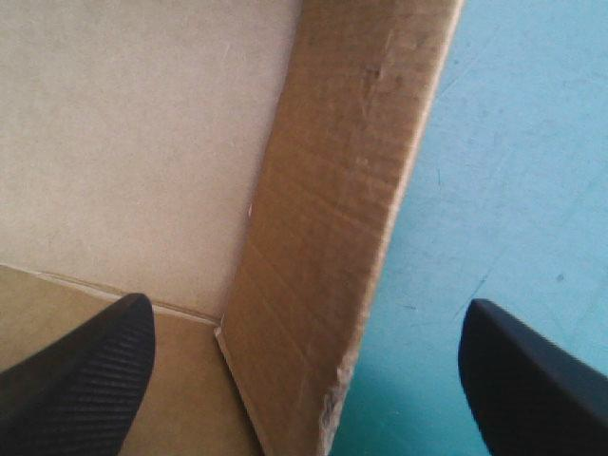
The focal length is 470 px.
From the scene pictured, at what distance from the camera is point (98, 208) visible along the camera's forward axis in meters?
0.23

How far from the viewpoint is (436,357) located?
0.24 m

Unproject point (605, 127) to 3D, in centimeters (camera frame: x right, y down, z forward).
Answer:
(14.5, -3.7, 22.7)

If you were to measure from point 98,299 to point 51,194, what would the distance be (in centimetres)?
5.7

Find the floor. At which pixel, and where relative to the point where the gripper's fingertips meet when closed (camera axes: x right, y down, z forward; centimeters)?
(134, 133), offset (-8.3, -6.7, 10.6)

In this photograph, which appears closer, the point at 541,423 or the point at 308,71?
the point at 541,423

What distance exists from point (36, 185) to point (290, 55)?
0.458 ft

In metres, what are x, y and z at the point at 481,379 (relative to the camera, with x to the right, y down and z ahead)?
(0.041, 0.040, 0.110)

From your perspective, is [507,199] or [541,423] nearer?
[541,423]

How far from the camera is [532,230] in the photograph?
0.767 ft

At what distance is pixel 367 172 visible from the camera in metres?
0.14

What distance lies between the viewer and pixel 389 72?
141 mm

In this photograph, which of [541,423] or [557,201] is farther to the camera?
[557,201]

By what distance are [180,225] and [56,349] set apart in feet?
0.48

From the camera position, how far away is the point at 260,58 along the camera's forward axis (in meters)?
0.22

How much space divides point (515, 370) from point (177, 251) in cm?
17.6

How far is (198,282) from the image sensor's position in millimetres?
237

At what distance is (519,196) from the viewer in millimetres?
232
